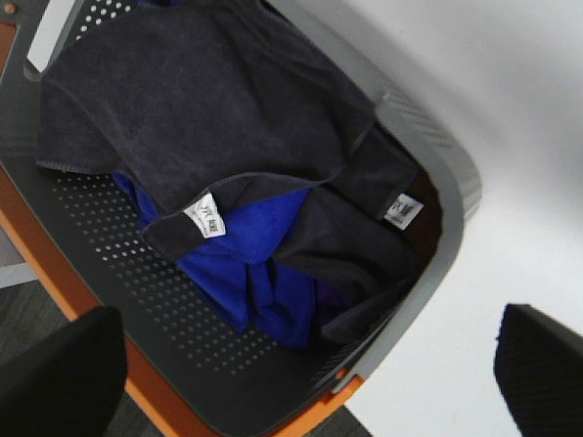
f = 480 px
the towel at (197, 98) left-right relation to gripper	left
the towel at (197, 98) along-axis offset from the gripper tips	29.2 centimetres
